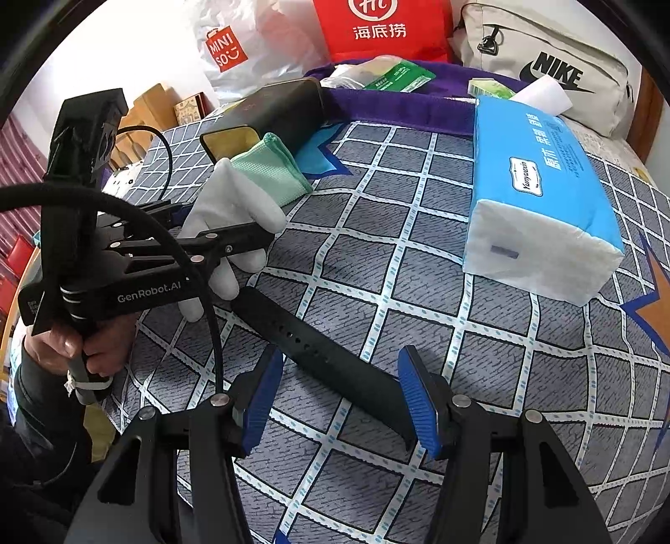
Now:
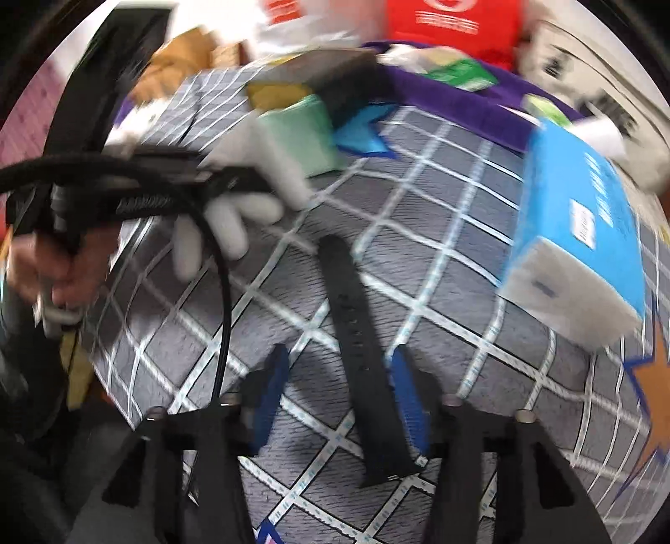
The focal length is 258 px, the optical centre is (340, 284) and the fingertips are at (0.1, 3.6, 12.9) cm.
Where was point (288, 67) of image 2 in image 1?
[240, 110]
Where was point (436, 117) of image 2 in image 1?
[382, 125]
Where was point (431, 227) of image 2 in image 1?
[387, 226]
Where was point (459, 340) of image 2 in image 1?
[432, 324]
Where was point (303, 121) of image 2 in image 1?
[268, 157]
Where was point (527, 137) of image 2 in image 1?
[472, 119]
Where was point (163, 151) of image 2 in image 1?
[149, 210]
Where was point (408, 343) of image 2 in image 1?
[381, 337]
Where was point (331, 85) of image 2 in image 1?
[276, 118]
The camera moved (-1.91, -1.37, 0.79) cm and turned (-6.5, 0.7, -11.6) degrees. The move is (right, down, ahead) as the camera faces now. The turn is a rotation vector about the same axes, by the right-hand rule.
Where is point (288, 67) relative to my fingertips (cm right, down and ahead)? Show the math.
Same point in image 1: (240, 110)
Lens distortion: too large to triangulate
Estimated depth ≈ 16.5 cm
Right of the camera ≈ -4.6 cm
Down from the camera ≈ -19.4 cm
Offset = (right, down, depth) - fingertips = (-4.6, -19.4, 16.5) - (0.1, 3.6, 12.9) = (-4.7, -23.0, 3.6) cm
Would the fingertips close on that exact spot? no
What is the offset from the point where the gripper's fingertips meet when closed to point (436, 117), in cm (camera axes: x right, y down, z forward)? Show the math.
Same point in image 1: (382, 125)
Lens distortion: too large to triangulate
Estimated depth ≈ 20.6 cm
Right of the camera ≈ 9.6 cm
Down from the camera ≈ -16.8 cm
Offset = (right, down, depth) - fingertips = (9.6, -16.8, 20.6) - (0.1, 3.6, 12.9) = (9.5, -20.4, 7.7) cm
Would the fingertips close on that exact spot? no
